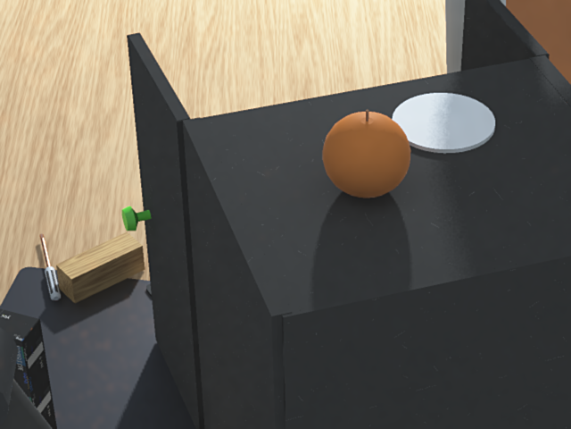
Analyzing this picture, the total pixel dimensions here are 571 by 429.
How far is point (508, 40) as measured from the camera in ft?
4.92

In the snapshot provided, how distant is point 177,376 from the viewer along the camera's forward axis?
5.423 ft

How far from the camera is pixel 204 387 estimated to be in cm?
154.4

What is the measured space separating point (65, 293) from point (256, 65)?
0.58 m

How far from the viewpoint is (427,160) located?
1.30 metres

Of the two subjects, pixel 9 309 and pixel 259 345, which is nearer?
pixel 259 345

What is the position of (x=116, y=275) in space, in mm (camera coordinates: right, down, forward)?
(-209, 76, 1820)

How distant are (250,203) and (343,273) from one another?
124mm

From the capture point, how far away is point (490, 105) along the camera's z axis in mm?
1373

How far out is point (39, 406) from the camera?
1534 mm

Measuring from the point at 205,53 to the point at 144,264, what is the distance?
1.709ft

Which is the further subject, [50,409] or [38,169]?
[38,169]

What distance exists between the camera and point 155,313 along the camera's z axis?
1.70 meters

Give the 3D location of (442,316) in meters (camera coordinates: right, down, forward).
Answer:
(0.126, 0.082, 1.188)

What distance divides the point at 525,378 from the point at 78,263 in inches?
27.98

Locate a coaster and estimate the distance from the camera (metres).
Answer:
(444, 122), 1.343 metres

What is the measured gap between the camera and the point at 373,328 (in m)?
1.17
